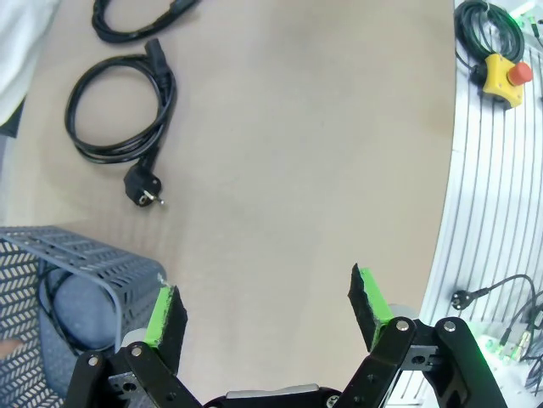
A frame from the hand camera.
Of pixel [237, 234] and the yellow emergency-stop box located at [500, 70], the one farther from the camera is the yellow emergency-stop box located at [500, 70].
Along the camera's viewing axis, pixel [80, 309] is 34 centimeters out.
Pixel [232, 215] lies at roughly 33 centimeters from the camera.
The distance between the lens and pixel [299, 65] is 32 centimeters.
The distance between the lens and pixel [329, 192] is 33 centimeters.
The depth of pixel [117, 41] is 32 centimeters.
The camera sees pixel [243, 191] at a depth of 33 centimeters.
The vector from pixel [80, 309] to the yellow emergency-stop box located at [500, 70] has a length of 76 centimeters.
